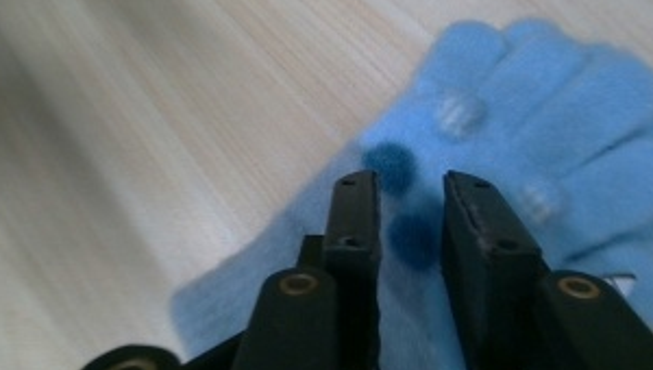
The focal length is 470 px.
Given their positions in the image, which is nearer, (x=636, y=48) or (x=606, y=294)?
(x=606, y=294)

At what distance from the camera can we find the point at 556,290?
0.203 feet

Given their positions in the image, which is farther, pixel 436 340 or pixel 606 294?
pixel 436 340

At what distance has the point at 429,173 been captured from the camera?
9.6 cm

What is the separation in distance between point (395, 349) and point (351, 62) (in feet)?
0.318

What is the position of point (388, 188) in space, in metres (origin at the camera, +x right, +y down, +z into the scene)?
(0.013, 0.001, 0.097)

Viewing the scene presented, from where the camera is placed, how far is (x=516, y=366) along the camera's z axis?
6.7 cm

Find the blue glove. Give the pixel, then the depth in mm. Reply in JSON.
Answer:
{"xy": [567, 146], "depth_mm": 96}

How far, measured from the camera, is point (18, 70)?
187 mm

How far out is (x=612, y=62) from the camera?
11.8cm

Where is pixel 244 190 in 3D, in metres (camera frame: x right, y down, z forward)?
(-0.025, 0.002, 0.152)

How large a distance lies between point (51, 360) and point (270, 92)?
10.9cm

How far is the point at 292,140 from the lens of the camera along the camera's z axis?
0.497ft

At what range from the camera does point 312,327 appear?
5.8 cm

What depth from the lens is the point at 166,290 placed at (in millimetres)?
151

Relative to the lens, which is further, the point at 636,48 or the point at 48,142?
the point at 48,142

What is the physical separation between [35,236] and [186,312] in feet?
0.214

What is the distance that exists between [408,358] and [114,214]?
0.383ft
